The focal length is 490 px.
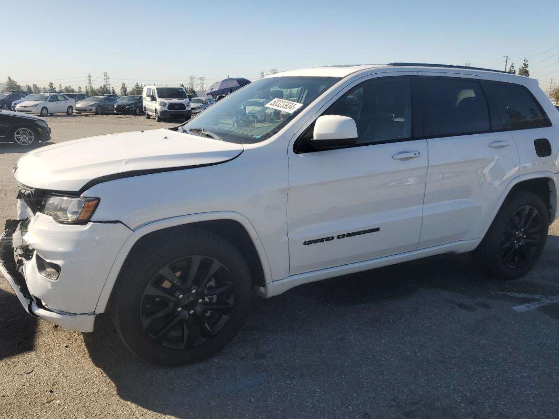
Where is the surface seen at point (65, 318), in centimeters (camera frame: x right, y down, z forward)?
(-118, 60, 272)

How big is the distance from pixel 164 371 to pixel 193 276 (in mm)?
631

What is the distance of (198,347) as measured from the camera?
3.08m

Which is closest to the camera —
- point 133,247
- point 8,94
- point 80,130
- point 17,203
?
point 133,247

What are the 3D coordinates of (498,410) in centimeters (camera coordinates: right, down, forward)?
(121, 111, 271)

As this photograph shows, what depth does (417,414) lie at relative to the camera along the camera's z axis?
267 cm

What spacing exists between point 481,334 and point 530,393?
2.34ft

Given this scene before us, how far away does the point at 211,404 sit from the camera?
108 inches

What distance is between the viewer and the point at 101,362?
3.13 meters

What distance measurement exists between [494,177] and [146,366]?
10.1ft

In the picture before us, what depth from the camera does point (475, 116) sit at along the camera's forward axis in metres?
4.16

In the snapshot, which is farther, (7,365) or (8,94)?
(8,94)

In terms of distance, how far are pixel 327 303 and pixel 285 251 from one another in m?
1.01

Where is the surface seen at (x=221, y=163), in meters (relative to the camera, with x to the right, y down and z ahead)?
(-0.35, -0.28, 2.99)

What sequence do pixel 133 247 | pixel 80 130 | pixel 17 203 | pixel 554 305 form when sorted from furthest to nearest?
pixel 80 130 → pixel 554 305 → pixel 17 203 → pixel 133 247

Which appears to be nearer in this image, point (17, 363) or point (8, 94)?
point (17, 363)

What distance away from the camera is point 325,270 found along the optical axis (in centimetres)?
345

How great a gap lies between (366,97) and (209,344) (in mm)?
2070

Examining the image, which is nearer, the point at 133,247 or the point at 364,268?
the point at 133,247

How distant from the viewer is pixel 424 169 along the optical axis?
12.2 feet

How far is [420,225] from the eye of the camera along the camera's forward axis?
377 centimetres

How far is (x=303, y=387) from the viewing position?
9.48 ft

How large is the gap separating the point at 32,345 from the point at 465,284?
11.7 feet
